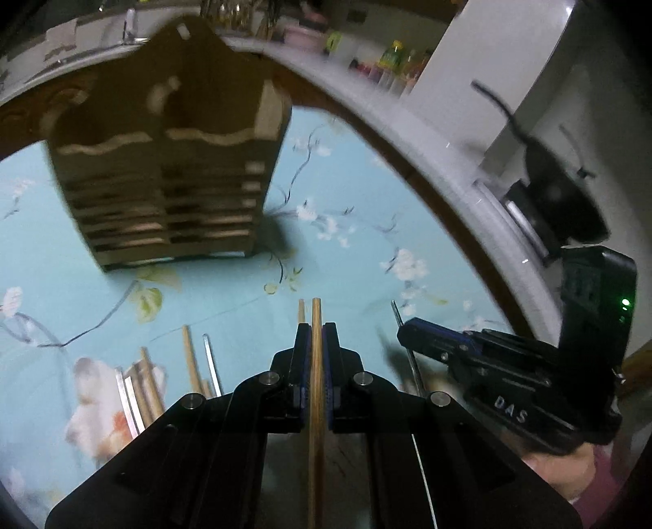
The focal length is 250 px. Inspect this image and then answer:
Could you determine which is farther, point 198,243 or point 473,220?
point 473,220

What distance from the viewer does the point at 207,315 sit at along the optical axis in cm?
17.6

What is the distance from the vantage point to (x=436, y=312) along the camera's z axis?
254 mm

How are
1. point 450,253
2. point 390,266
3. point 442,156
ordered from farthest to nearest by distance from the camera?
point 442,156, point 450,253, point 390,266

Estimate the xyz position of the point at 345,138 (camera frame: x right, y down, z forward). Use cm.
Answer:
(6.0, -24.7, 43.3)

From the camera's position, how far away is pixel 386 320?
0.227 m

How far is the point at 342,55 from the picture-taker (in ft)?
2.685

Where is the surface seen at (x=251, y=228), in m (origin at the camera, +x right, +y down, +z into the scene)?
(-0.049, -0.030, 0.191)

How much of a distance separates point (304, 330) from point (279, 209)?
17.6 centimetres

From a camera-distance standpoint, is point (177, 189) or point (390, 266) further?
point (390, 266)

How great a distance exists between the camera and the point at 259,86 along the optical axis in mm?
141

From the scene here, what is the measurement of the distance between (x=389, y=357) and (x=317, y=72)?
0.771 m

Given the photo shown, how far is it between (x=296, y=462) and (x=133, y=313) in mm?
160

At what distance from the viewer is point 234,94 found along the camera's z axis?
0.465 ft

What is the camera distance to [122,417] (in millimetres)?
109

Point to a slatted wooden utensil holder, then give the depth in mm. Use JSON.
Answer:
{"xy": [163, 175], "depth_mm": 119}

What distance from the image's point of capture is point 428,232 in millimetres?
339

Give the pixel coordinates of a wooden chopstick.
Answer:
(316,407)

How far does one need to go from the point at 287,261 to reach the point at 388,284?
0.354 feet
